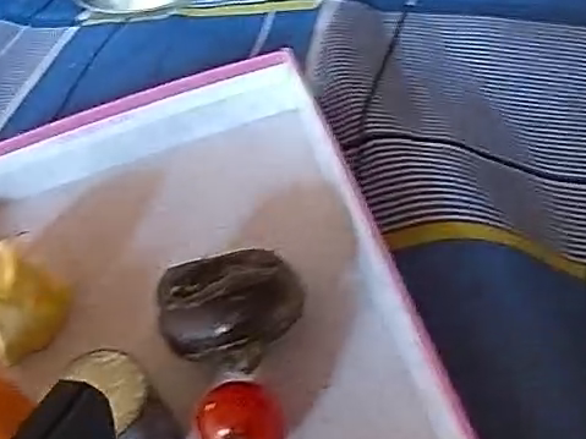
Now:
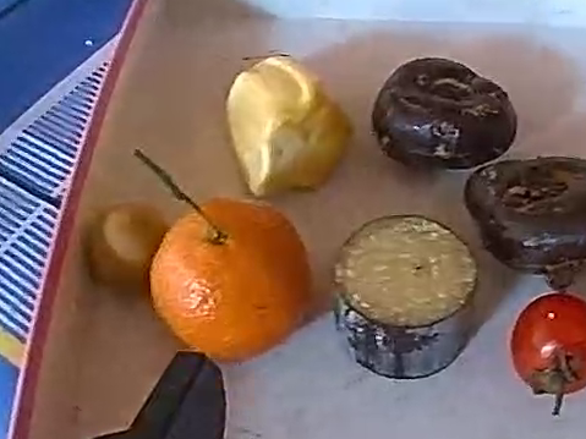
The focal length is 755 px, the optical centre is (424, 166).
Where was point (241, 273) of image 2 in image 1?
out of view
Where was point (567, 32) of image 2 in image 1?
[260, 124]
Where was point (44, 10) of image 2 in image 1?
out of view
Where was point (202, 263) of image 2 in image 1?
out of view
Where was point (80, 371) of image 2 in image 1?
out of view
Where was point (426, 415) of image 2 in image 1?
out of view
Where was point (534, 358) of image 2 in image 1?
out of view
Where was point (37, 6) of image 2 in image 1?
out of view
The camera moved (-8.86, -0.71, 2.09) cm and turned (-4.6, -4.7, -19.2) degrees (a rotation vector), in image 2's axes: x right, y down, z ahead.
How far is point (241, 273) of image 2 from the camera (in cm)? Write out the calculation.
In image 1: out of view, so can't triangulate
Estimated depth ≈ 17.5 cm
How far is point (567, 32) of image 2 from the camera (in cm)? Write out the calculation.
In image 1: (260, 124)
Lens distortion: small
Corrected for the turn = (260, 124) rotated by (4.6, 4.7, 19.2) degrees = (354, 23)
Shift in x = 354 − 567 = -213 px
Pixels from centre = 354 − 424 = -70 px
Depth = (focal length × move right − pixels from centre × move ahead) / shift = (755 × (-8.86) − (-70) × 2.09) / (-213) = (-6689.3 − (-146.3)) / (-213) = -6543 / (-213) = 30.7 cm
